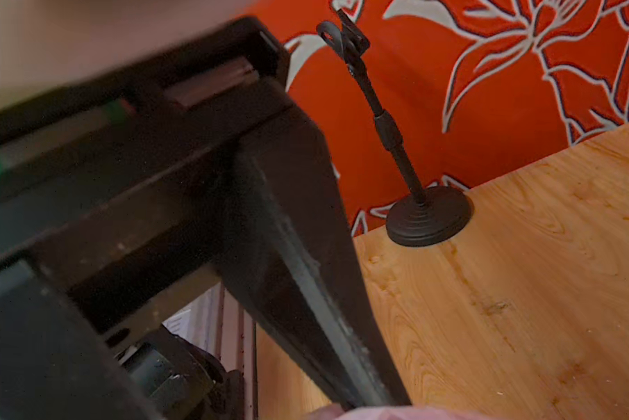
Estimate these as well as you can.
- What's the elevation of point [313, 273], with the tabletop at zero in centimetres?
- About 28.3 centimetres.
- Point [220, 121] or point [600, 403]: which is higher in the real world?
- Point [220, 121].
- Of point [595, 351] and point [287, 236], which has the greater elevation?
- Point [287, 236].
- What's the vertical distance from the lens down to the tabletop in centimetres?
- About 33.9 centimetres.
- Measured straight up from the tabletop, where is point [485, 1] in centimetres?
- About 19.8 centimetres.
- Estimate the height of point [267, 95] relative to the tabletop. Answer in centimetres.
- About 31.3 centimetres.
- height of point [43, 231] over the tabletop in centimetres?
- About 31.2 centimetres.
